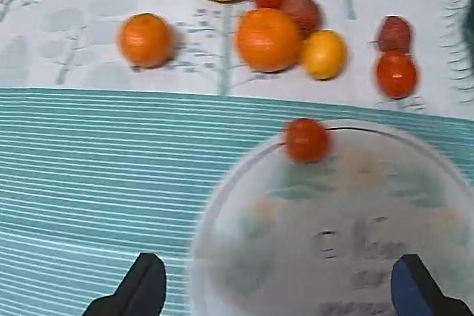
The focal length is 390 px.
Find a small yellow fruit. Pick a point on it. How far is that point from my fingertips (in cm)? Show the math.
Where the fingertips would meet: at (272, 263), depth ≈ 13.1 cm
Small yellow fruit: at (323, 55), depth ≈ 25.6 cm
Forward = object depth − fingertip depth = 25.6 − 13.1 = 12.5 cm
Right of the fingertips ≈ 3.4 cm
Down from the fingertips ≈ -10.6 cm
Distance = √(forward² + right² + down²) = √(12.5² + 3.4² + (-10.6)²) = 16.7 cm
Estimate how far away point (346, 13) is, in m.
0.310
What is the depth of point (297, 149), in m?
0.234
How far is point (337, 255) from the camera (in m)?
0.226
